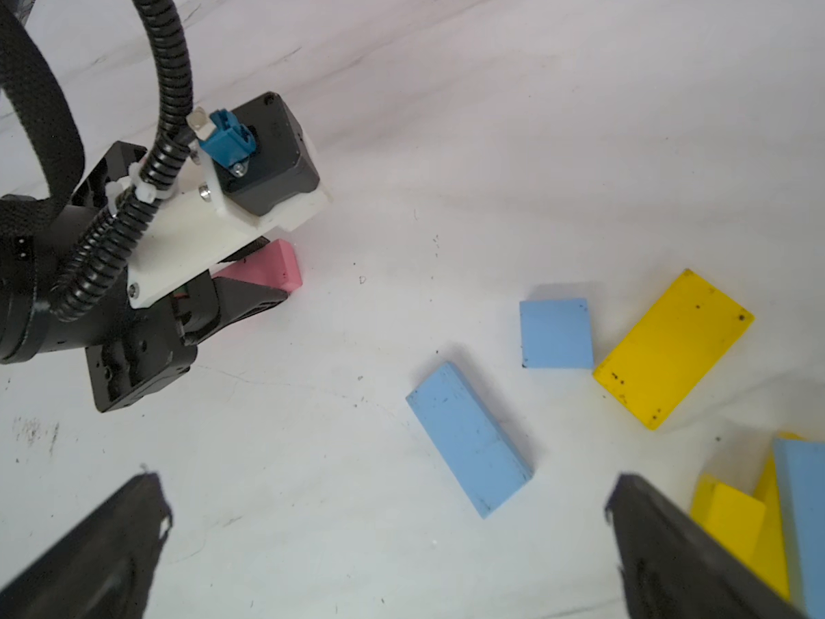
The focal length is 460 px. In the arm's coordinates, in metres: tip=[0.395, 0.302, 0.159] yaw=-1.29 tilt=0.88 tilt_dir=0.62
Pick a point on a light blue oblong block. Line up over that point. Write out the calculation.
Light blue oblong block: at (468, 438)
Going straight down, the gripper lands at: (491, 464)
Error right in the image ≈ -0.010 m
Error up in the image ≈ 0.010 m
Image right, in the arm's axes = (cos(yaw), sin(yaw)) = (cos(-1.29), sin(-1.29)) = (0.277, -0.961)
Image up, in the arm's axes = (-sin(yaw), cos(yaw)) = (0.961, 0.277)
Move = error right × image right + error up × image up = -0.010 × (0.277, -0.961) + 0.010 × (0.961, 0.277) = (0.007, 0.012) m
Goal = tip + move = (0.395, 0.302) + (0.007, 0.012) = (0.402, 0.314) m
Distance to move = √(0.007² + 0.012²) = 0.014 m
Lined up already (within 0.02 m)? 0.014 < 0.02, so yes
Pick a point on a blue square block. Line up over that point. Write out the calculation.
Blue square block: at (555, 333)
Going straight down, the gripper lands at: (491, 464)
Error right in the image ≈ 0.034 m
Error up in the image ≈ 0.053 m
Image right, in the arm's axes = (cos(yaw), sin(yaw)) = (cos(-1.29), sin(-1.29)) = (0.277, -0.961)
Image up, in the arm's axes = (-sin(yaw), cos(yaw)) = (0.961, 0.277)
Move = error right × image right + error up × image up = 0.034 × (0.277, -0.961) + 0.053 × (0.961, 0.277) = (0.060, -0.018) m
Goal = tip + move = (0.395, 0.302) + (0.060, -0.018) = (0.455, 0.284) m
Distance to move = √(0.060² + (-0.018)²) = 0.063 m
Lined up already (within 0.02 m)? 0.063 ≥ 0.02, so no
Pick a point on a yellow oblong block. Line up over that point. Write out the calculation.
Yellow oblong block: at (672, 347)
Going straight down, the gripper lands at: (491, 464)
Error right in the image ≈ 0.080 m
Error up in the image ≈ 0.045 m
Image right, in the arm's axes = (cos(yaw), sin(yaw)) = (cos(-1.29), sin(-1.29)) = (0.277, -0.961)
Image up, in the arm's axes = (-sin(yaw), cos(yaw)) = (0.961, 0.277)
Move = error right × image right + error up × image up = 0.080 × (0.277, -0.961) + 0.045 × (0.961, 0.277) = (0.065, -0.064) m
Goal = tip + move = (0.395, 0.302) + (0.065, -0.064) = (0.460, 0.238) m
Distance to move = √(0.065² + (-0.064)²) = 0.091 m
Lined up already (within 0.02 m)? 0.091 ≥ 0.02, so no
